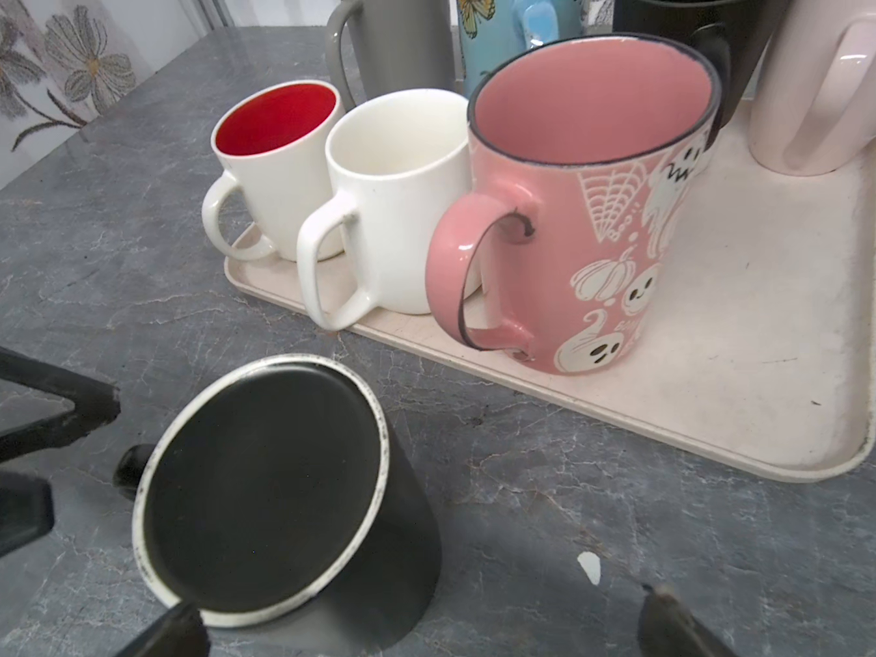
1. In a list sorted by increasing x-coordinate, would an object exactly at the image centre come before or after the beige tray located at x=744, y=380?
before
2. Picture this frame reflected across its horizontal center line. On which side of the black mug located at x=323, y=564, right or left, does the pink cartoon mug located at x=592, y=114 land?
right
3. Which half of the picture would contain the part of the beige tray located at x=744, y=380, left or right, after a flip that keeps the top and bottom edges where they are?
left
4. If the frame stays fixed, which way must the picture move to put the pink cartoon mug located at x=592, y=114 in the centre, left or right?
left
